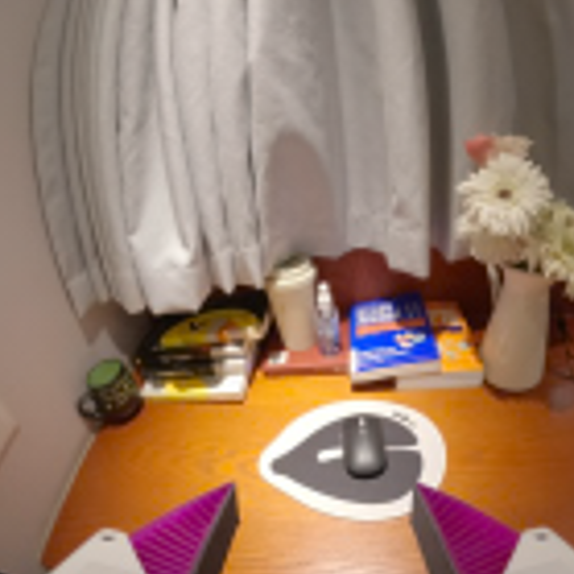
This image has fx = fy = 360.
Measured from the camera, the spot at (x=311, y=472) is 44.4 centimetres away.
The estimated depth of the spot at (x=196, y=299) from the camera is 51.5 centimetres.
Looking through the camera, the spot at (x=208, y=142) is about 45.7 centimetres away.
